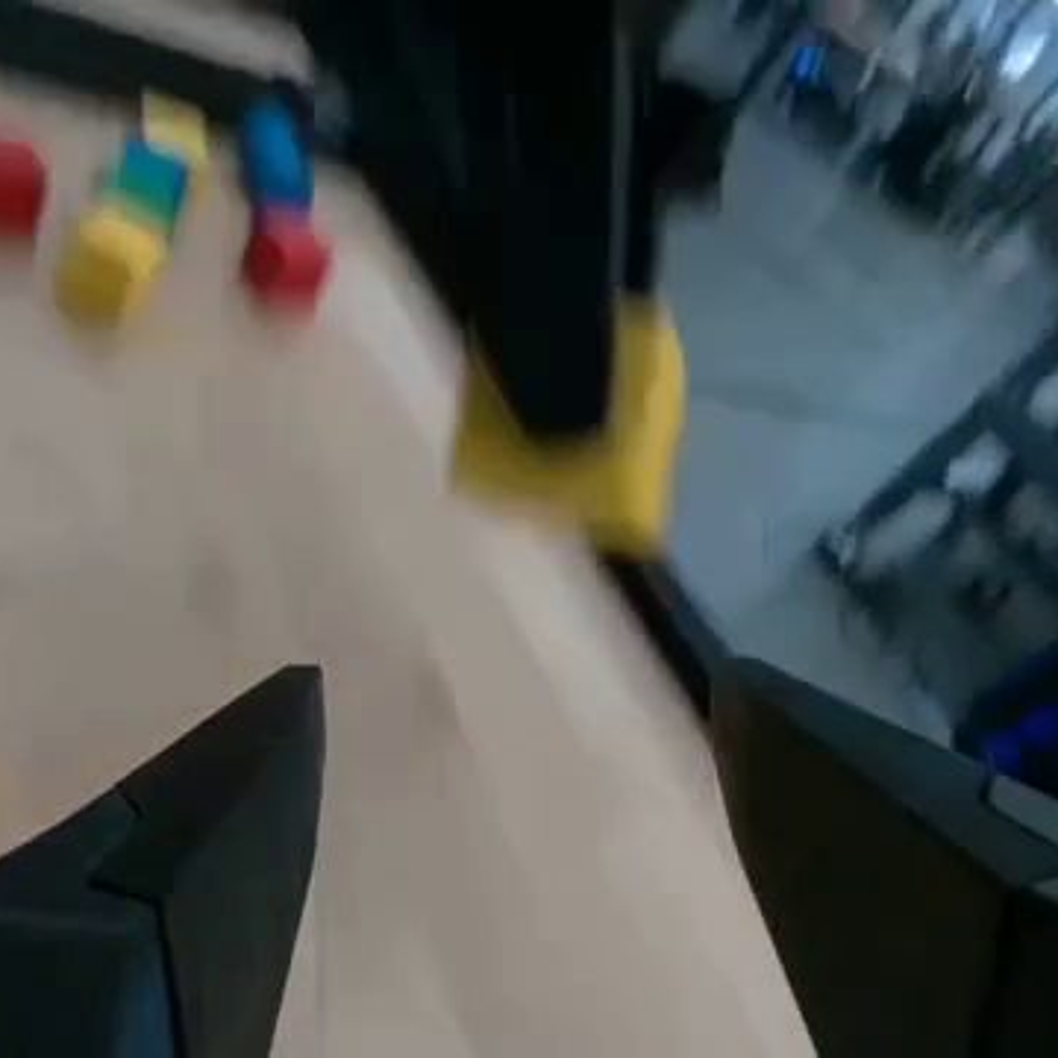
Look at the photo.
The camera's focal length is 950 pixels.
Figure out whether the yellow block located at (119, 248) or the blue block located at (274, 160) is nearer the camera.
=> That would be the yellow block.
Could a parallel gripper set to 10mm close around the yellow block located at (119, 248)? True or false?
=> false
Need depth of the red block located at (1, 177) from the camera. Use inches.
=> I'd estimate 14.3in.
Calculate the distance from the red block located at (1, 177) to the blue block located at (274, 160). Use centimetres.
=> Approximately 16.3cm.
